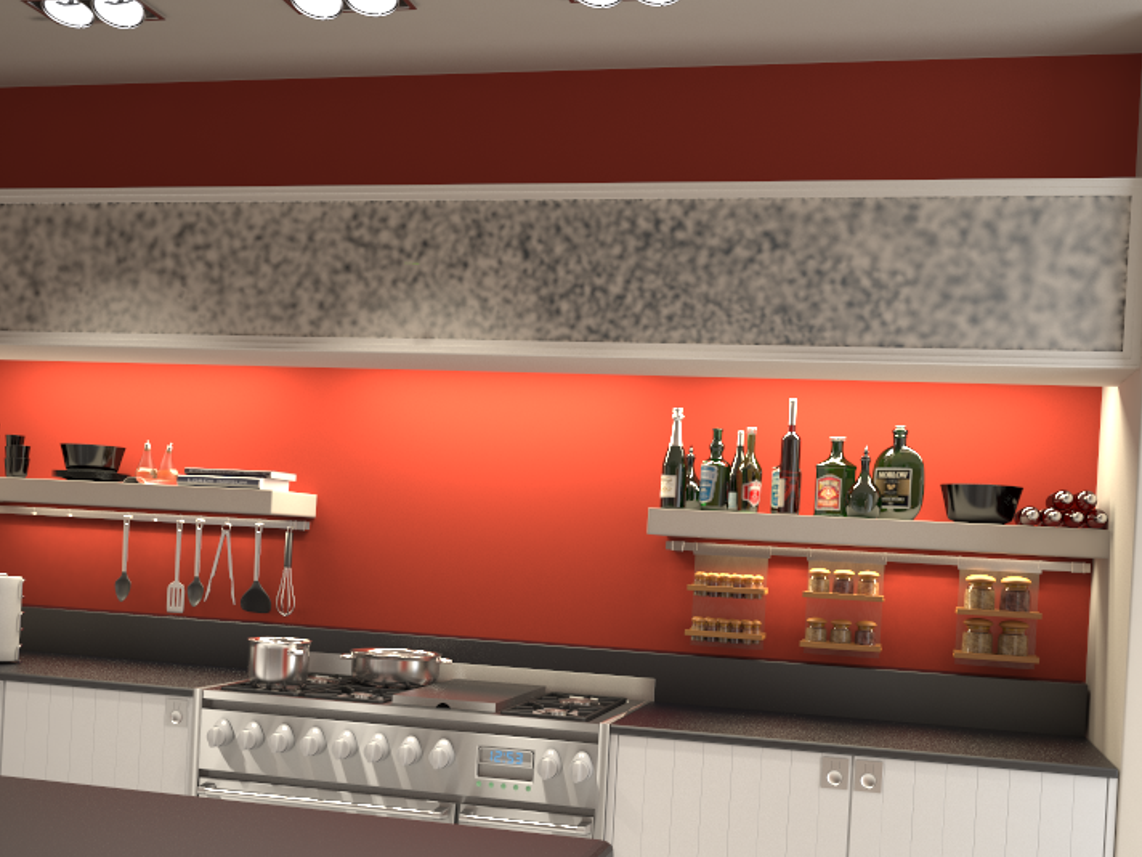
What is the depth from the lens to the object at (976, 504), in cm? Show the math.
Opposite edges: (941, 491), (1021, 494)
True size across the view ~ 25.2 cm
Size in the image = sqrt((1021 - 941)**2 + (494 - 491)**2) = 80 px
Focal length ~ 1420 px
Depth = focal length * true size / size in the image = 1420 * 25.2 / 80 = 447.3 cm
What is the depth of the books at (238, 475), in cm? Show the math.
Opposite edges: (183, 472), (296, 476)
True size across the view ~ 40.1 cm
Size in the image = sqrt((296 - 183)**2 + (476 - 472)**2) = 113 px
Depth = focal length * true size / size in the image = 1420 * 40.1 / 113 = 503.9 cm
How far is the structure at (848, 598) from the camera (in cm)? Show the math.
Opposite edges: (842, 551), (842, 657)
True size across the view ~ 34.6 cm
Size in the image = 657 - 551 = 106 px
Depth = focal length * true size / size in the image = 1420 * 34.6 / 106 = 463.5 cm
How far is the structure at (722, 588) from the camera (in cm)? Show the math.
Opposite edges: (727, 545), (727, 645)
True size across the view ~ 33.2 cm
Size in the image = 645 - 545 = 100 px
Depth = focal length * true size / size in the image = 1420 * 33.2 / 100 = 471.4 cm
